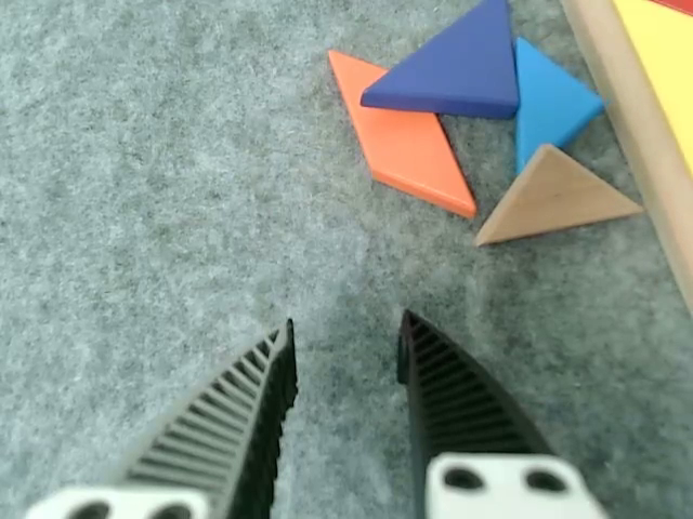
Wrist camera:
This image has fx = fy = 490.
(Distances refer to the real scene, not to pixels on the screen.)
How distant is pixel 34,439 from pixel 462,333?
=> Approx. 129 mm.
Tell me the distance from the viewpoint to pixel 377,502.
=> Approx. 130 mm.
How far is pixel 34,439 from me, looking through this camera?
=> Approx. 145 mm.
